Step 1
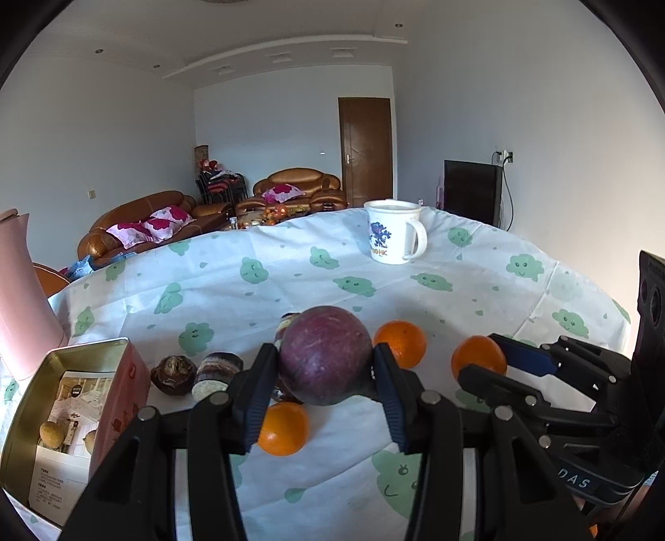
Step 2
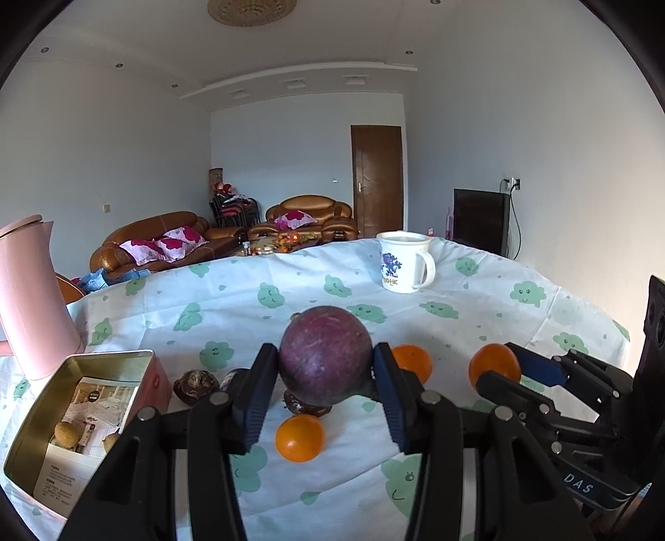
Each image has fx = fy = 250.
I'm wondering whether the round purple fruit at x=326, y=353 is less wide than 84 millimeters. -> yes
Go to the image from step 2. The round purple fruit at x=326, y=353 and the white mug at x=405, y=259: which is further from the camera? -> the white mug
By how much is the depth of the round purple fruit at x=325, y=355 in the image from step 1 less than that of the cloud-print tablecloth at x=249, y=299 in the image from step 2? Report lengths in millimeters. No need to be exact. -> 321 millimeters
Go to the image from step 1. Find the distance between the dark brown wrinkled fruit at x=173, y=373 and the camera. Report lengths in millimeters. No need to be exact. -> about 183 millimeters
